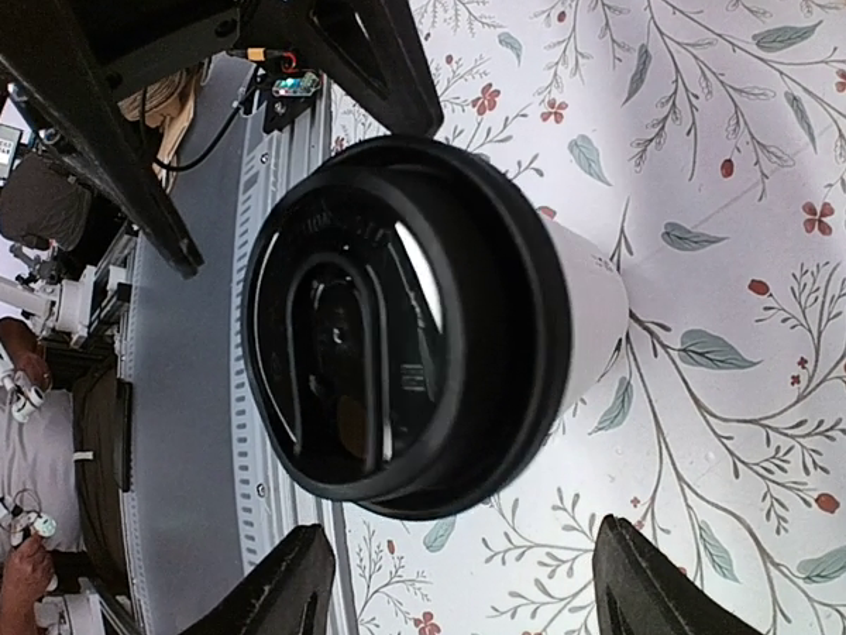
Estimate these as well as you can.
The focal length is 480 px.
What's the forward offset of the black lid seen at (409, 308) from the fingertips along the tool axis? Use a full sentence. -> The forward offset of the black lid seen at (409, 308) from the gripper's fingertips along the gripper's pointing direction is 1.3 centimeters.
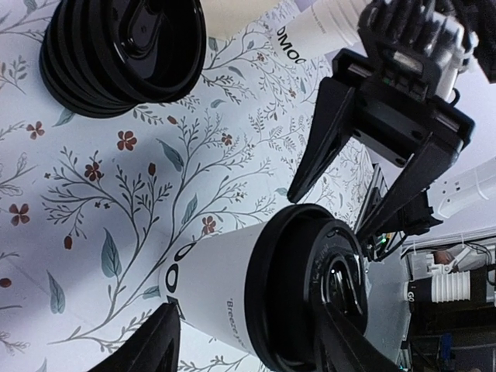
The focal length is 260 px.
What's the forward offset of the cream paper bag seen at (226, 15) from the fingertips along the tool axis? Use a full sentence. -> The forward offset of the cream paper bag seen at (226, 15) from the gripper's fingertips along the gripper's pointing direction is 22.9 centimeters.
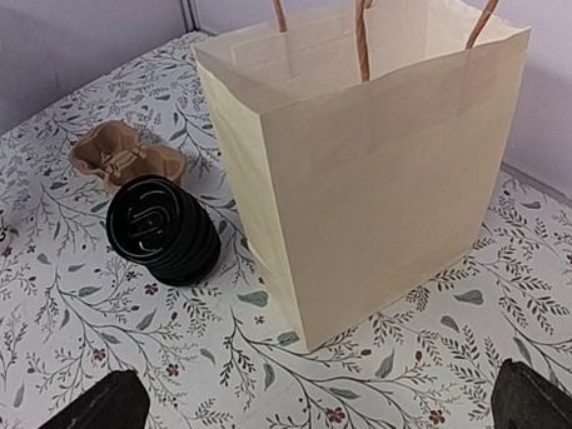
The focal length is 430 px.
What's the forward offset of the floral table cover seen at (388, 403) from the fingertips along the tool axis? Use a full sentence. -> The forward offset of the floral table cover seen at (388, 403) from the gripper's fingertips along the gripper's pointing direction is 16.1 centimeters.
